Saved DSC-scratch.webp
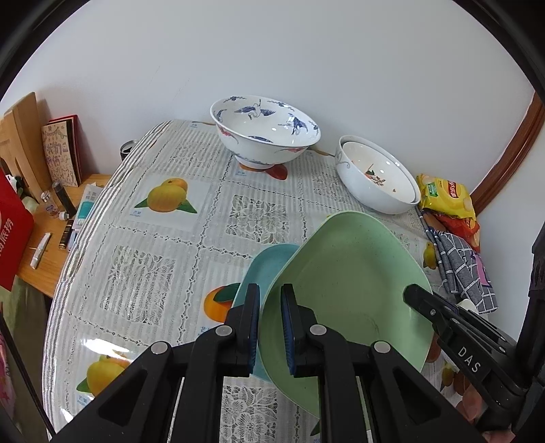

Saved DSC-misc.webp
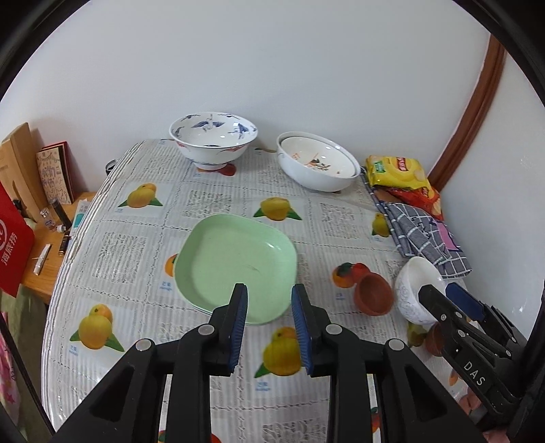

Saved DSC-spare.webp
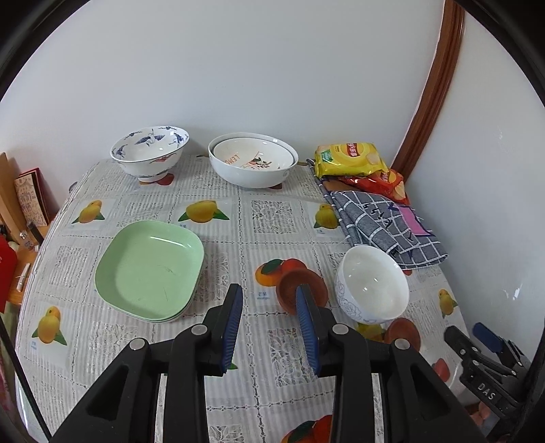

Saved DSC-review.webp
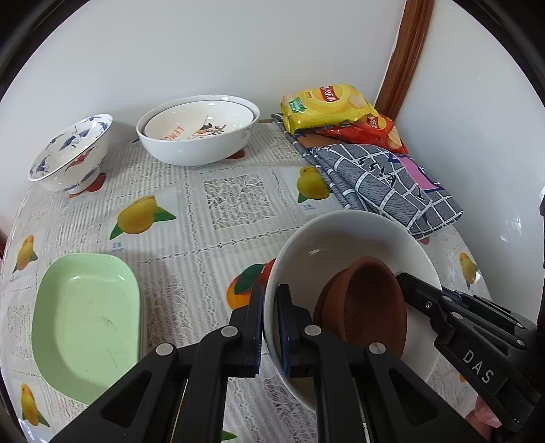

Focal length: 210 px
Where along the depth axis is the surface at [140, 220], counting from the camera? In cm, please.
about 21.8 cm
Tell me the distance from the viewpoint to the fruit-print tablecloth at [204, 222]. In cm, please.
about 23.6 cm
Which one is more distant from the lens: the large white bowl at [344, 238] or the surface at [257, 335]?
the large white bowl at [344, 238]
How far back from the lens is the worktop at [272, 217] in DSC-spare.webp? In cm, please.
about 38.5 cm
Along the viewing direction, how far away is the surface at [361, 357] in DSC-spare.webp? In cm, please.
about 6.1 cm
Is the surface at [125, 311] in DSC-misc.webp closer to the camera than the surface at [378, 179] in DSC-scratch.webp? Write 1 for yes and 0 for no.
1
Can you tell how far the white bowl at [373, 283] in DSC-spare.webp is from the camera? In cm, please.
about 30.8 cm
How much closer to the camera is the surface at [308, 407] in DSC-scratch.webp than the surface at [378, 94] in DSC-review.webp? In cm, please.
35.1 cm
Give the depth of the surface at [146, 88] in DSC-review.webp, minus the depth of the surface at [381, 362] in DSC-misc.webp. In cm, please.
20.9 cm
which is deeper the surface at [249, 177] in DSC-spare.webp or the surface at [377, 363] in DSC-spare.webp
the surface at [249, 177] in DSC-spare.webp
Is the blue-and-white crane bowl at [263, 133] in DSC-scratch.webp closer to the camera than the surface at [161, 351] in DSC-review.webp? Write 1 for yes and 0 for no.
0
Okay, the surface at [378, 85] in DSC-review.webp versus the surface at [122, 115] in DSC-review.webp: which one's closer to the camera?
the surface at [122, 115] in DSC-review.webp
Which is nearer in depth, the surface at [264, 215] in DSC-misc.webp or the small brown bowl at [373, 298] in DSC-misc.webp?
the small brown bowl at [373, 298] in DSC-misc.webp
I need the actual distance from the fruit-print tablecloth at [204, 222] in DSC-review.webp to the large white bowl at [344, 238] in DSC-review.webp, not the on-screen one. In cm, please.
about 16.4 cm
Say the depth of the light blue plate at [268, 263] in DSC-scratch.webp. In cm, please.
about 20.8 cm
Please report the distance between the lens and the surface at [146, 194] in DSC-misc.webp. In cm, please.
about 32.7 cm
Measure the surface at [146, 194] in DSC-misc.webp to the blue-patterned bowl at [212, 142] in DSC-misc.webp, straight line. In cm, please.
about 20.3 cm
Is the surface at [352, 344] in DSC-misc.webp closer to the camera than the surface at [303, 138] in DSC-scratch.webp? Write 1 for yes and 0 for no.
1
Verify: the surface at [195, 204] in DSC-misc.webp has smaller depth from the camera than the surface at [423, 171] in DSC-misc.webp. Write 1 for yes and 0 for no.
1
